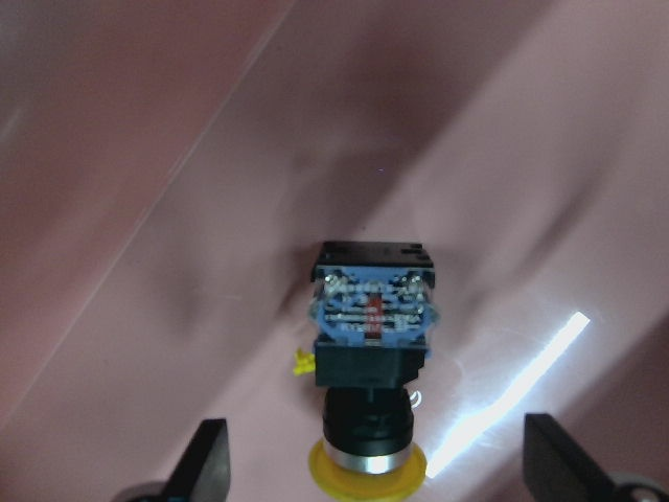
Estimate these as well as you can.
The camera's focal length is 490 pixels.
> Can you tell how far point (x=162, y=269) is from the camera? Round it.
16 centimetres
> Give the depth of the button relative to the camera. Round it. If it isn't there, say "absent".
14 centimetres
> What's the distance from my viewpoint to point (x=606, y=397)? Round it.
17 centimetres
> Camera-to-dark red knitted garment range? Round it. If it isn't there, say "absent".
absent
